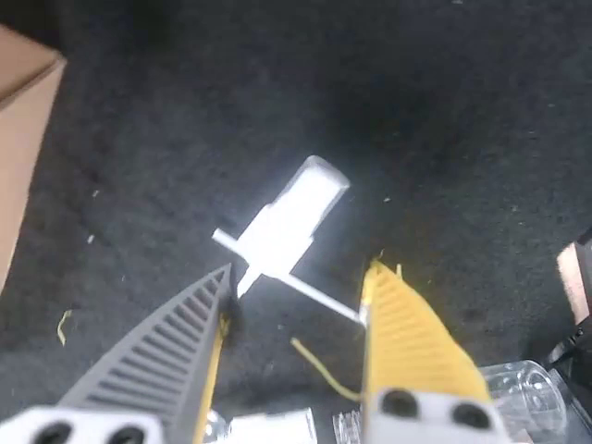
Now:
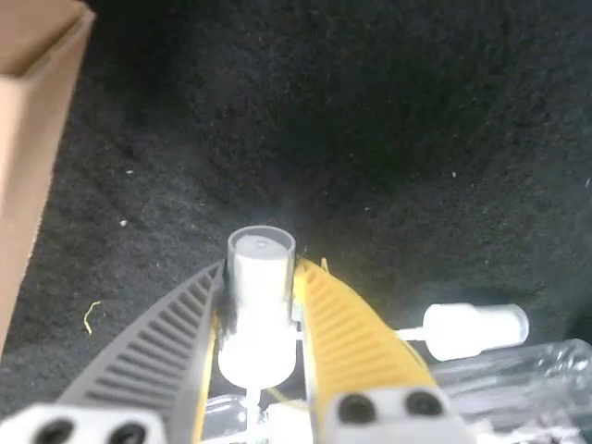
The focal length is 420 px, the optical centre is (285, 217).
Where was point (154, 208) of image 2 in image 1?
[118, 226]
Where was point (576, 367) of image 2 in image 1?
[533, 387]
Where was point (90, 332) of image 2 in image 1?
[63, 341]
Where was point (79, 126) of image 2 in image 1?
[50, 153]
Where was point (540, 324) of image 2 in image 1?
[491, 343]
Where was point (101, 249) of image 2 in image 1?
[72, 263]
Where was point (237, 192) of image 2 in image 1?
[192, 213]
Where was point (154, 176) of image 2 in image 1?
[118, 197]
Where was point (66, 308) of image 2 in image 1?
[41, 318]
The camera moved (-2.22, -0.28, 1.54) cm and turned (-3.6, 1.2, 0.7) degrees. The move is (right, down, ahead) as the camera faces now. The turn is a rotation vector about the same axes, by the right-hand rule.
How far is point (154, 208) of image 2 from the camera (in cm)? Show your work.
Match in image 1: (118, 226)
Lens distortion: small
Without the rotation = (118, 226) rotated by (3.6, -1.2, -0.7) degrees = (108, 202)
Shift in x = 108 - 154 = -46 px
Pixels from centre = 108 - 285 = -177 px
Depth = (focal length * move right - pixels from centre * move ahead) / shift = (420 * (-2.22) - (-177) * 1.54) / (-46) = (-932.4 - (-272.58)) / (-46) = -659.82 / (-46) = 14.3 cm
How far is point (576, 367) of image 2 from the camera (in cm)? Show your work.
Match in image 1: (533, 387)
Lens distortion: small
Without the rotation = (533, 387) rotated by (3.6, -1.2, -0.7) degrees = (518, 352)
Shift in x = 518 - 576 = -58 px
Pixels from centre = 518 - 285 = 233 px
Depth = (focal length * move right - pixels from centre * move ahead) / shift = (420 * (-2.22) - 233 * 1.54) / (-58) = (-932.4 - 358.82) / (-58) = -1291.22 / (-58) = 22.3 cm
